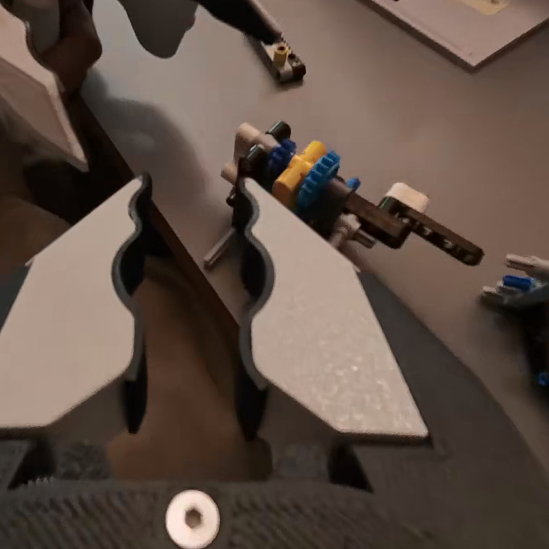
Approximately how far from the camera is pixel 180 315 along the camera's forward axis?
224mm

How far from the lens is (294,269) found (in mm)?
96

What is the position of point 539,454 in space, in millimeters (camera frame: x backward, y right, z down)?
(-187, 91, 62)

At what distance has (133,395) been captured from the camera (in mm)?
72

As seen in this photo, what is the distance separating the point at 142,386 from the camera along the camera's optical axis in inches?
2.96

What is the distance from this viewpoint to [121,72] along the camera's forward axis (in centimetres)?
23.6

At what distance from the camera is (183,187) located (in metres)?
0.211

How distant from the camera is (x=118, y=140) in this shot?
0.216 m

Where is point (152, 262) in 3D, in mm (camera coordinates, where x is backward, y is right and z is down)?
(-233, -70, -7)

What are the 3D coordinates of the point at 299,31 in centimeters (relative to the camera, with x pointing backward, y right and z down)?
(-27.0, 1.4, -15.7)

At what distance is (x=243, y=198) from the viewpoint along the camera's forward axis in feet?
0.403

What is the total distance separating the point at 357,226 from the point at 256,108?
0.363ft

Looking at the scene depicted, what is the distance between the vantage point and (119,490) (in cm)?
5.4

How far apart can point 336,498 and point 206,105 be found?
0.722 feet
